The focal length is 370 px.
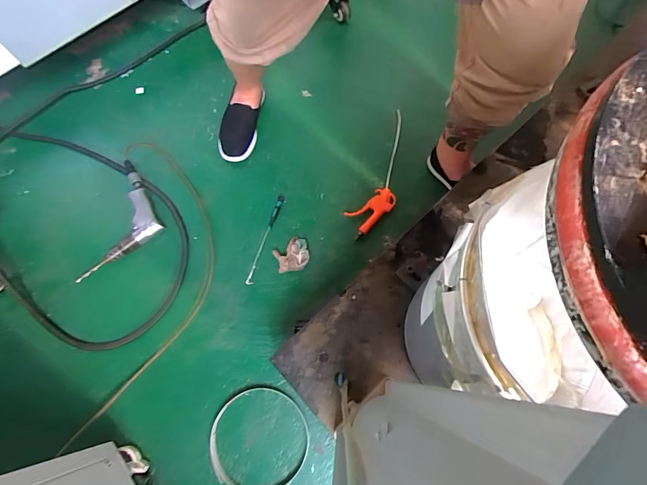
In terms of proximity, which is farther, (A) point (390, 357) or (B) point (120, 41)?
(B) point (120, 41)

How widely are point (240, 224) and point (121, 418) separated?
0.508m

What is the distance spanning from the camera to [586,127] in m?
0.199

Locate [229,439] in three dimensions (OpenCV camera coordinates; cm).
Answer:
(-20.2, 42.6, 79.5)

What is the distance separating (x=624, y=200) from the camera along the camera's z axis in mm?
170

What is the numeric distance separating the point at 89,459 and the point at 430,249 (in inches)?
28.78

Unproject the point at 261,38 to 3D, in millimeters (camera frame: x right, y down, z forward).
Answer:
(-103, -338, 611)

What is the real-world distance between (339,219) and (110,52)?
96.8cm

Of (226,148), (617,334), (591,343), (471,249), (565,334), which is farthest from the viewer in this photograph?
(226,148)

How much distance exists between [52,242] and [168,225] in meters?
0.336

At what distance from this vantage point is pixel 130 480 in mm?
716

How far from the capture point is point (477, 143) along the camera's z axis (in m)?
0.801

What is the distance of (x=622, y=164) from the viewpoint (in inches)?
6.96

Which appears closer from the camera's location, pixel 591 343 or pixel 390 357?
pixel 591 343

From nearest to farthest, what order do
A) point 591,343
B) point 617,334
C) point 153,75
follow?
point 617,334, point 591,343, point 153,75

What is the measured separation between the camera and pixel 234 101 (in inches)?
39.19

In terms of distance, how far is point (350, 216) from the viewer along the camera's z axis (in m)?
0.933

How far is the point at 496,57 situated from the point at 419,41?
2.225ft

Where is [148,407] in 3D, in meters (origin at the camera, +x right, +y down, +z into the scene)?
(-0.390, 0.369, 0.821)

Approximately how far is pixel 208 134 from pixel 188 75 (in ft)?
0.713

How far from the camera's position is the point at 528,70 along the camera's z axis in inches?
20.03

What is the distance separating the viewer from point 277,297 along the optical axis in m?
0.883

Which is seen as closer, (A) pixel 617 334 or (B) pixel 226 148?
(A) pixel 617 334
